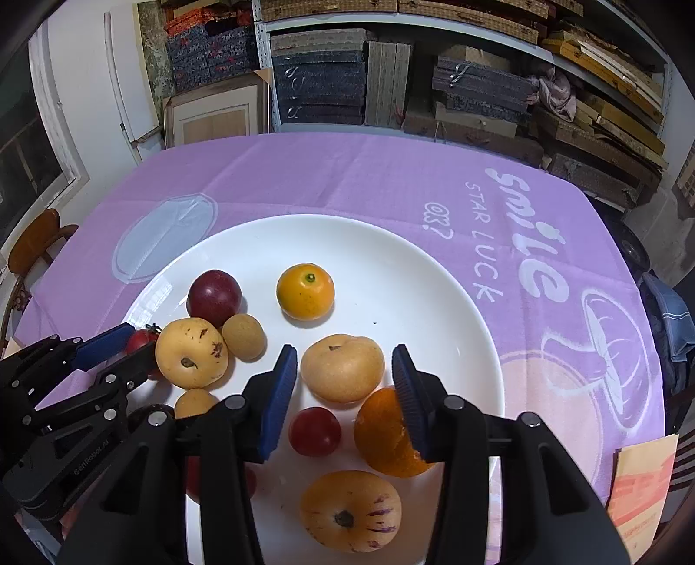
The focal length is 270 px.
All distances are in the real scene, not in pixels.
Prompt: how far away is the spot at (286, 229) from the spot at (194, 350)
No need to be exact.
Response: 12 centimeters

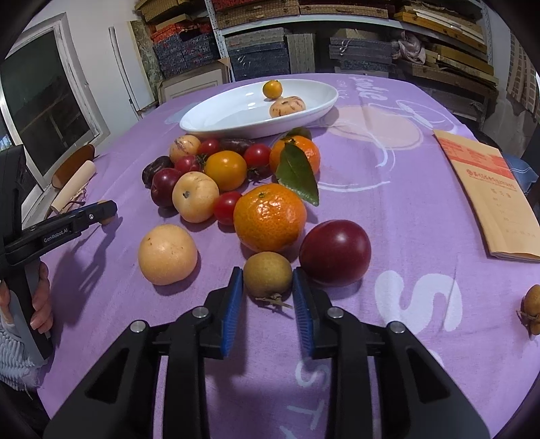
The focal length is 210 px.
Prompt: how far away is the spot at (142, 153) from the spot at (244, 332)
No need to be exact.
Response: 37 centimeters

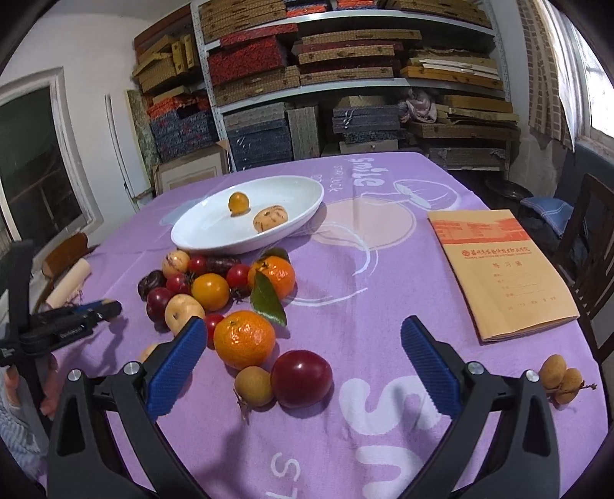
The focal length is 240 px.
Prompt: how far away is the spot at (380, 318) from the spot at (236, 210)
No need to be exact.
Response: 31 centimeters

